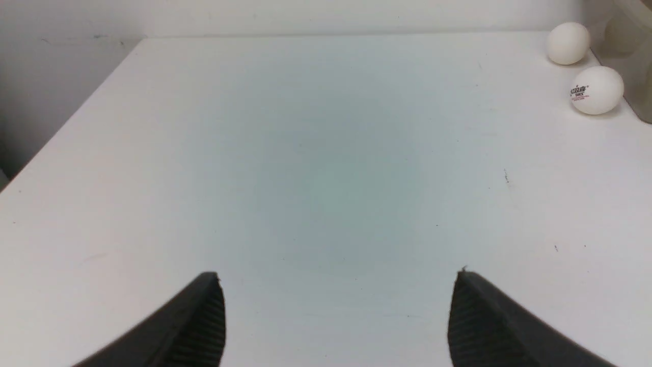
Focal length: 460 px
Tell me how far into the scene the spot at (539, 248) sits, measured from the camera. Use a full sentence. The camera is separated from the spot at (539, 248) by 30.3 cm.
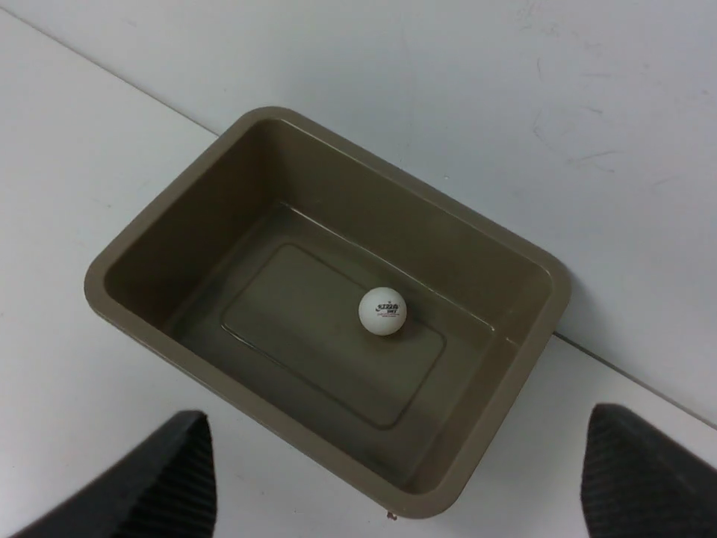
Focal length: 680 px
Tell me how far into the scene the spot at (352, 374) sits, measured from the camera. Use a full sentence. The camera is separated from the spot at (352, 374) by 56.2 cm.
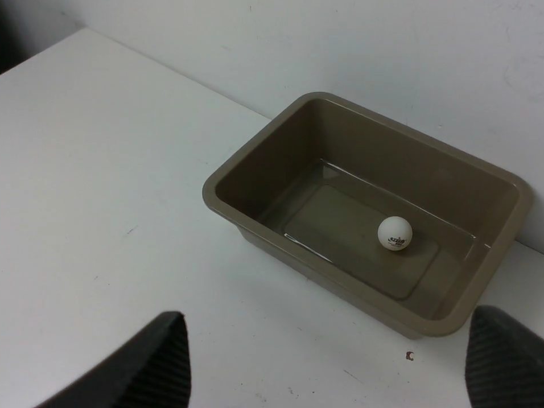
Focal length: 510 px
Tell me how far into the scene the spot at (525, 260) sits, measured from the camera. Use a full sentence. The camera is separated from the spot at (525, 260) by 59.4 cm.
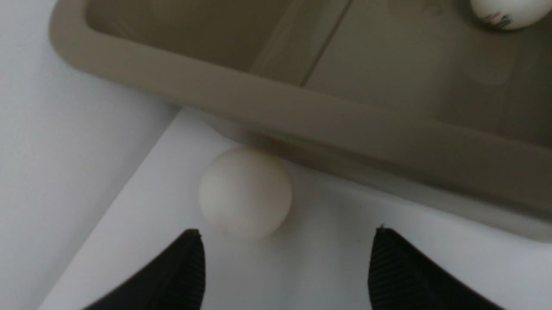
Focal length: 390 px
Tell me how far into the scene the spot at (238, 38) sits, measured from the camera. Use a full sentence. The camera is separated from the spot at (238, 38) by 22.9 cm.
